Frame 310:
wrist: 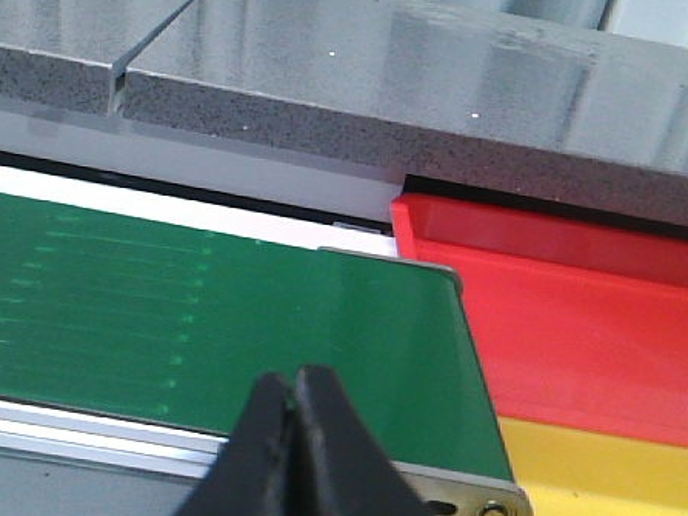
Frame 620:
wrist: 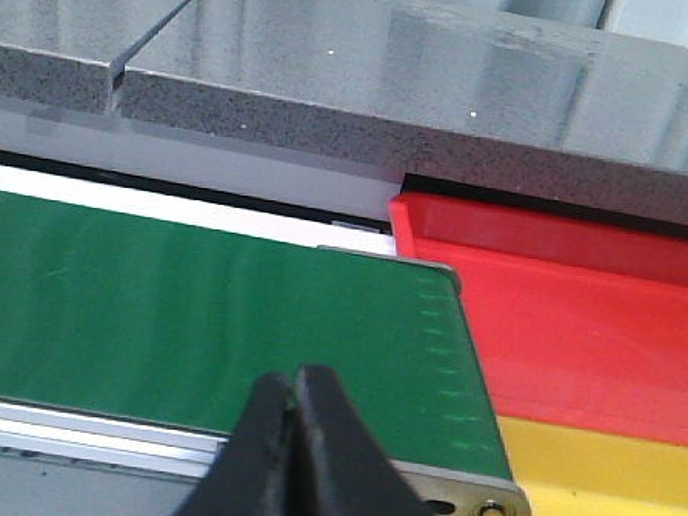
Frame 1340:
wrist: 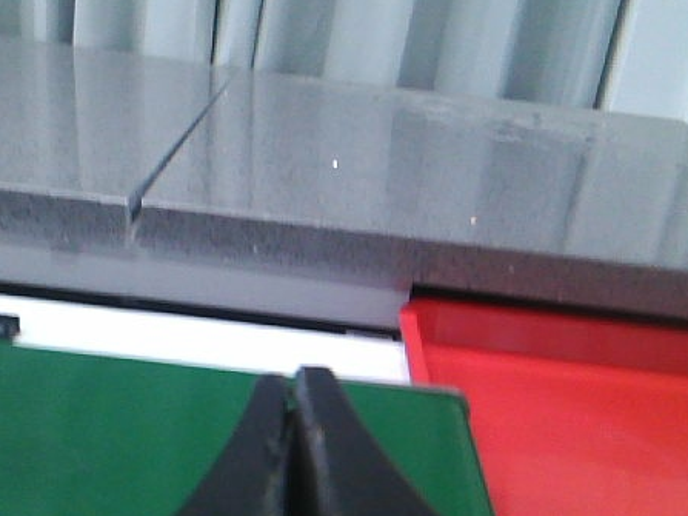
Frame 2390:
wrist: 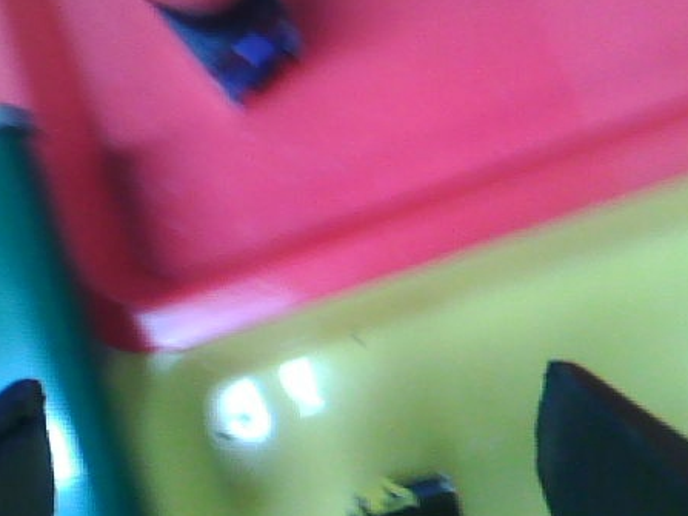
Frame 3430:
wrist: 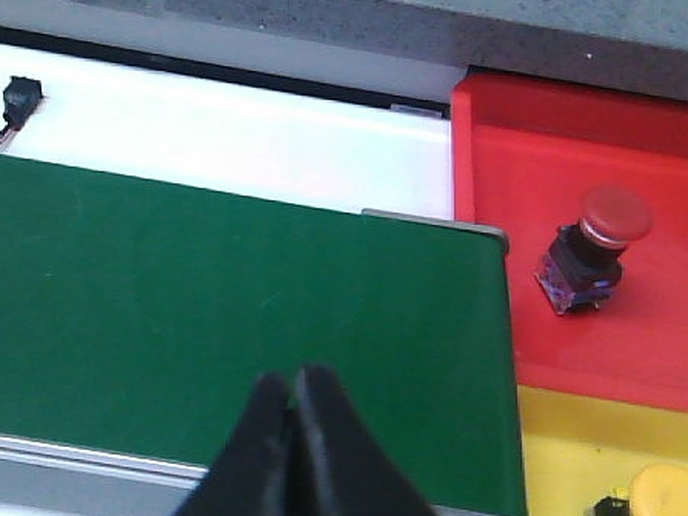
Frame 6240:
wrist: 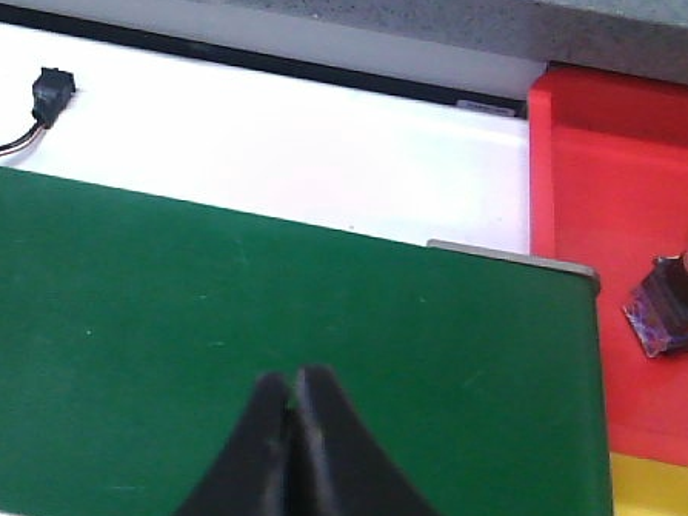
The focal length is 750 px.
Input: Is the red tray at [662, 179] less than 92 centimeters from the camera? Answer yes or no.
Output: Yes
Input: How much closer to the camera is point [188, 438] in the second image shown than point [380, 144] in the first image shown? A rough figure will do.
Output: 27 centimeters
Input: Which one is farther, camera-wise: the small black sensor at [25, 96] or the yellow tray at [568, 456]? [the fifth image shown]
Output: The small black sensor
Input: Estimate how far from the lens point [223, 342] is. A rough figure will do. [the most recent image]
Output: Around 31 centimeters
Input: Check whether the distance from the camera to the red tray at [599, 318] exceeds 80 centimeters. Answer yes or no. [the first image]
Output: No
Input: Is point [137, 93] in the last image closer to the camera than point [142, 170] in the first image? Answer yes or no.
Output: Yes
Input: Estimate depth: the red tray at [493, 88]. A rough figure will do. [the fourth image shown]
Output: Around 24 centimeters
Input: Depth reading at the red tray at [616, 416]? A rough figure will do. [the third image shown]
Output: Around 53 centimeters
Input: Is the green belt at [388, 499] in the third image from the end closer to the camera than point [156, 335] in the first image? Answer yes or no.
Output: Yes
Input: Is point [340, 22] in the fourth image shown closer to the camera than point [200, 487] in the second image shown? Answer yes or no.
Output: No
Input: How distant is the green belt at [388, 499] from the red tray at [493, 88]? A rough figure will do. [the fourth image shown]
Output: Around 13 centimeters
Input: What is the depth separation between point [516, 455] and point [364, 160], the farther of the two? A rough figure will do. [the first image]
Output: Around 18 centimeters
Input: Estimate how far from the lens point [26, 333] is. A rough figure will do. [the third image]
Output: Around 53 centimeters
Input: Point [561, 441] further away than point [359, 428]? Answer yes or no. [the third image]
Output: Yes
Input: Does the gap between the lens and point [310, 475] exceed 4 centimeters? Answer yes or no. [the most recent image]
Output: Yes
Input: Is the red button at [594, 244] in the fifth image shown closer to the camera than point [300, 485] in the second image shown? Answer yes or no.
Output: No
